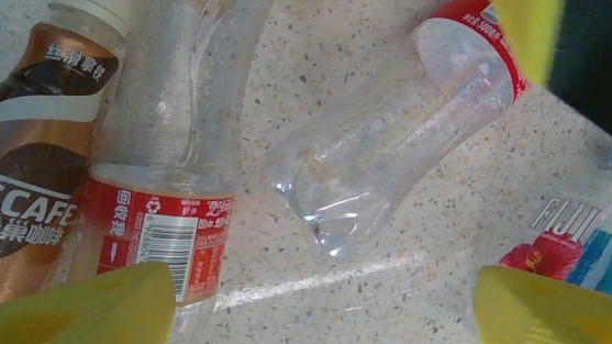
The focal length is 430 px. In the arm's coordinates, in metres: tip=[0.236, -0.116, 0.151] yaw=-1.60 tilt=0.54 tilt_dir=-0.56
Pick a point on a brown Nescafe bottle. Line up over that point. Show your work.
Brown Nescafe bottle: pixel (31, 165)
Going straight down, the gripper lands at: (247, 190)
Gap right in the picture ≈ -0.086 m
Gap up in the picture ≈ 0.021 m
Picture right, in the arm's axes = (cos(yaw), sin(yaw)) = (cos(-1.60), sin(-1.60)) = (-0.029, -1.000)
Picture up, in the arm's axes = (-sin(yaw), cos(yaw)) = (1.000, -0.029)
Move = gap right · picture right + gap up · picture up = -0.086 · (-0.029, -1.000) + 0.021 · (1.000, -0.029) = (0.023, 0.085) m
Goal = tip + move = (0.236, -0.116) + (0.023, 0.085) = (0.259, -0.031) m
Length of the move = √(0.023² + 0.085²) = 0.088 m
Lined up already (within 0.02 m)? 0.088 ≥ 0.02, so no
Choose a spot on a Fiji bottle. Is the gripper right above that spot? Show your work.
Fiji bottle: pixel (602, 242)
Going straight down, the gripper lands at: (247, 190)
Gap right in the picture ≈ 0.184 m
Gap up in the picture ≈ -0.030 m
Picture right, in the arm's axes = (cos(yaw), sin(yaw)) = (cos(-1.60), sin(-1.60)) = (-0.029, -1.000)
Picture up, in the arm's axes = (-sin(yaw), cos(yaw)) = (1.000, -0.029)
Move = gap right · picture right + gap up · picture up = 0.184 · (-0.029, -1.000) + (-0.030) · (1.000, -0.029) = (-0.035, -0.183) m
Goal = tip + move = (0.236, -0.116) + (-0.035, -0.183) = (0.201, -0.299) m
Length of the move = √((-0.035)² + (-0.183)²) = 0.186 m
Lined up (within 0.02 m)? 0.186 ≥ 0.02, so no
